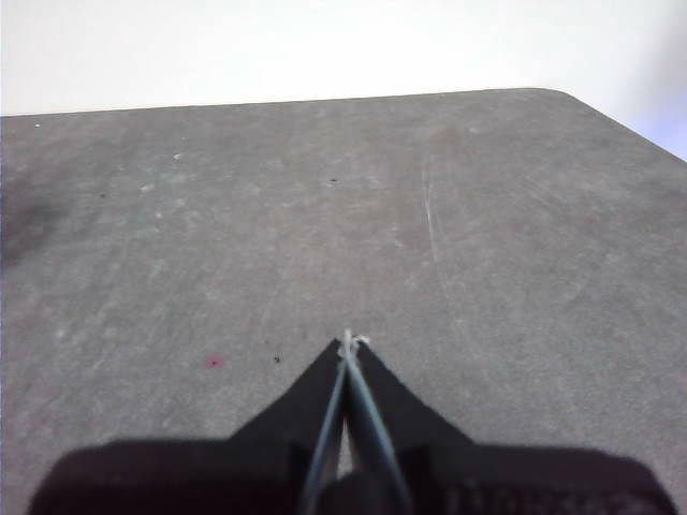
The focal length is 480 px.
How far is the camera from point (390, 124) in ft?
2.06

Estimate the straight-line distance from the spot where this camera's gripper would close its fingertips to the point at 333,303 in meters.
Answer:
0.20

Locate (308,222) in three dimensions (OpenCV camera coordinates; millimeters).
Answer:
(-38, -29, 419)

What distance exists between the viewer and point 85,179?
0.50 meters

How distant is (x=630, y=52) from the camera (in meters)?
0.72

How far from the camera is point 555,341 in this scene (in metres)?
0.30

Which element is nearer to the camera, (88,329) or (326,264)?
(88,329)

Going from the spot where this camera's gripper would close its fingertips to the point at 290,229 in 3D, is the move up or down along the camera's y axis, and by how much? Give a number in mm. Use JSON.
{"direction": "up", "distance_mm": 49}

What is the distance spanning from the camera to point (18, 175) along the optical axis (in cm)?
50.8

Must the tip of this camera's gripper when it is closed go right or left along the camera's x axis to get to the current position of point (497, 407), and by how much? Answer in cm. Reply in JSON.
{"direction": "right", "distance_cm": 7.7}

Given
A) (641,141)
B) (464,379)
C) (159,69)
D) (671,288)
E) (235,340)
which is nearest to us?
(464,379)

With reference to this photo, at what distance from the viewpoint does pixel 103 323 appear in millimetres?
314

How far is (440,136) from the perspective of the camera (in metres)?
0.59

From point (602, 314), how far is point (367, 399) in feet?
0.90

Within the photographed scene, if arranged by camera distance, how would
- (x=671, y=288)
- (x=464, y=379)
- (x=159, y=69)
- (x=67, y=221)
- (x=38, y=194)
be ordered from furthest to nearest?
(x=159, y=69)
(x=38, y=194)
(x=67, y=221)
(x=671, y=288)
(x=464, y=379)

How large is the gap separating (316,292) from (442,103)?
46.7 cm

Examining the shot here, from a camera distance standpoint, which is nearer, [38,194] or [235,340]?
[235,340]

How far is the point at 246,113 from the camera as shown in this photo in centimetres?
67.7

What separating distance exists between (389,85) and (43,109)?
493mm

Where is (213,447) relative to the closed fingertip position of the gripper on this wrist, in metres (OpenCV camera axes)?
(-0.016, -0.004, -0.077)

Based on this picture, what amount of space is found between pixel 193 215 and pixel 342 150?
199 millimetres

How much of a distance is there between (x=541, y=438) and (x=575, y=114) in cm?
54.2

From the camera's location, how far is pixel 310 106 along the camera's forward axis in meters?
0.70

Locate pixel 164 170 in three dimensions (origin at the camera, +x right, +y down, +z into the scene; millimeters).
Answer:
(-199, -91, 515)

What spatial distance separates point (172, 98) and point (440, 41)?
0.39 m

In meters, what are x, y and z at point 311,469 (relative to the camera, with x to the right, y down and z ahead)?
(-0.006, 0.034, 0.077)

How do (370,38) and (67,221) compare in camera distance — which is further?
(370,38)
